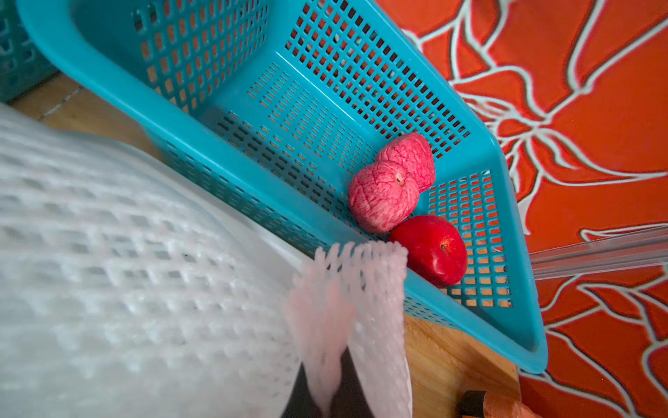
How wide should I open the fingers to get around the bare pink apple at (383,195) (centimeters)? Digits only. 7.0
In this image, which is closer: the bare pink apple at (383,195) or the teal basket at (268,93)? bare pink apple
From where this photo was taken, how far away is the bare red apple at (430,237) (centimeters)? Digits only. 22.5
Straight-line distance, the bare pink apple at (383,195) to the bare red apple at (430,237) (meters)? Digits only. 0.060
